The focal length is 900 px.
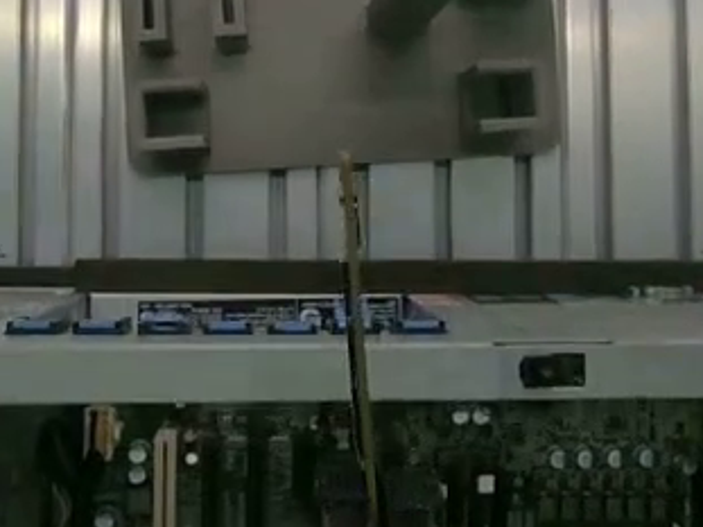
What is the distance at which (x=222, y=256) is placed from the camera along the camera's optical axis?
0.428 m

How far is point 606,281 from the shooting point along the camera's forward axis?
1.387 feet

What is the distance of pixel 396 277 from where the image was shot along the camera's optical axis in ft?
1.376

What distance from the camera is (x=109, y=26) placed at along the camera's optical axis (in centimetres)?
41.7

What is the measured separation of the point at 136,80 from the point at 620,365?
0.255 m

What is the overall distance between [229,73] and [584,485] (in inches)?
9.92

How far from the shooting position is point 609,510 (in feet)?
1.390

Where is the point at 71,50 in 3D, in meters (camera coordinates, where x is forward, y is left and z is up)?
(0.416, 0.134, 0.102)

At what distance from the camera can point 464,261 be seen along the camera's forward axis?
0.423 m

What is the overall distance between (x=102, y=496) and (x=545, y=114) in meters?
0.271

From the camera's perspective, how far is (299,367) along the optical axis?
0.863 ft

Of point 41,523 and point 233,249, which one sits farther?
point 233,249

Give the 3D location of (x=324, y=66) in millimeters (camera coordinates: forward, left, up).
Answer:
(420, 13, 94)

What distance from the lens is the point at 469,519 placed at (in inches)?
16.66

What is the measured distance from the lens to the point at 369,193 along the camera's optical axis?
431mm

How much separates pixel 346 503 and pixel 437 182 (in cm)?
29.5

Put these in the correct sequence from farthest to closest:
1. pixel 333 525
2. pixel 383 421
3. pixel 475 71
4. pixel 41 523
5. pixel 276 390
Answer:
pixel 383 421 → pixel 475 71 → pixel 41 523 → pixel 276 390 → pixel 333 525

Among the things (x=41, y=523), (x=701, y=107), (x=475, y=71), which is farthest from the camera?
(x=701, y=107)

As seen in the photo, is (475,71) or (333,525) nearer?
(333,525)

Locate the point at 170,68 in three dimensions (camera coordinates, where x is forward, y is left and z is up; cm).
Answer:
(41.3, 8.5, 9.2)

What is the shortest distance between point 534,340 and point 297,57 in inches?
8.08

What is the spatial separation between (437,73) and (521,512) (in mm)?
207

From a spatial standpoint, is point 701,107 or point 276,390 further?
point 701,107
